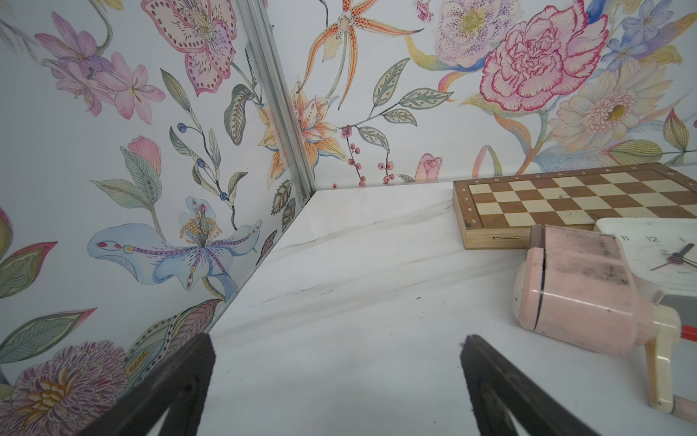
### State the lateral offset of the pink crank sharpener at [577, 286] with respect to the gripper tips. (in inches) Just the number. Count right as positive.
6.6

### How far left/right must the TCP travel to sit in line with the chessboard at [565, 200]? (in inches) Just the number. Positive means right.
10.2

### Going 20 inches along the direction the fingers point: short of the chessboard at [565, 200] still? Reply YES or NO.
NO.

### Along the line the hand is pointing, how far ahead of the fingertips does the pink crank sharpener at [577, 286] lie? (in inches) Just the number.
2.8

